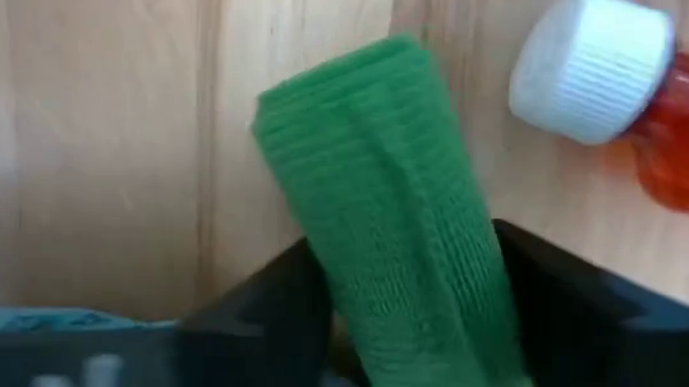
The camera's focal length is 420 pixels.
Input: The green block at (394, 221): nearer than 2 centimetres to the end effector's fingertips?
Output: No.
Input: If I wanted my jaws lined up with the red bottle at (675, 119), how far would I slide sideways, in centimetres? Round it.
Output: 6 to the right
